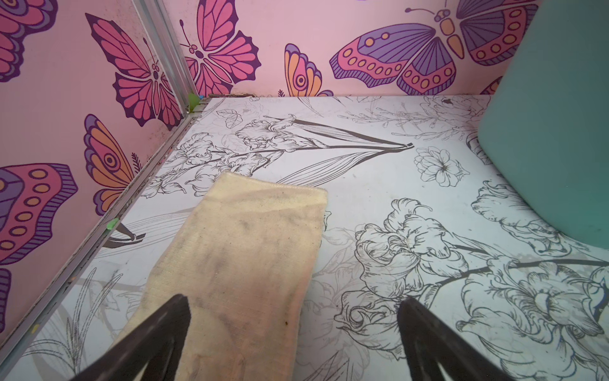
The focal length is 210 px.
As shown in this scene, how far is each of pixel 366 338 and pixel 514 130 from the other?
24.2cm

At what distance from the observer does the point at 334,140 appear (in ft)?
0.99

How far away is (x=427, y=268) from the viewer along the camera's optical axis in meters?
0.18

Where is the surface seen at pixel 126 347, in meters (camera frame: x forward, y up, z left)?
(0.063, -0.044, 0.050)

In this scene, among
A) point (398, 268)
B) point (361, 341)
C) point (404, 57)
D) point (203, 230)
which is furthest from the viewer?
point (404, 57)

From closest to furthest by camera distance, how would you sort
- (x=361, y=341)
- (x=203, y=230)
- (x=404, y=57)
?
1. (x=361, y=341)
2. (x=203, y=230)
3. (x=404, y=57)

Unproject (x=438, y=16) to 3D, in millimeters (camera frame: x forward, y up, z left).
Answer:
(322, 240, -219)

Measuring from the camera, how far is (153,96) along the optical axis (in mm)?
369

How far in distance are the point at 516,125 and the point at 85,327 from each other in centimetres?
42.5

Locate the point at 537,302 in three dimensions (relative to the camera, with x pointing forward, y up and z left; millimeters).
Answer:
(160, -81, -182)

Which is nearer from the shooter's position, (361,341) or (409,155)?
(361,341)

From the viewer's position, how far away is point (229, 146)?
0.31m

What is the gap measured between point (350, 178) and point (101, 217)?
13.14 inches

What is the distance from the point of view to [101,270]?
7.86 inches

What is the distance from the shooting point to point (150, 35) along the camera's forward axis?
357mm

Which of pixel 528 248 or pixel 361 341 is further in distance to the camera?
pixel 528 248

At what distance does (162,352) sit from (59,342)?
0.17 meters

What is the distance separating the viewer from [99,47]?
28.4cm

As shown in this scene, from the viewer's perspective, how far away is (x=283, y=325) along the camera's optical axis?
6.16 inches

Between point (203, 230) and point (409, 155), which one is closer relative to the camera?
point (203, 230)

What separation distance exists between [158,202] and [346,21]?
1.214 feet

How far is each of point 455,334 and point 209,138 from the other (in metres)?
0.34

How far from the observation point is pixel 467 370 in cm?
5.7
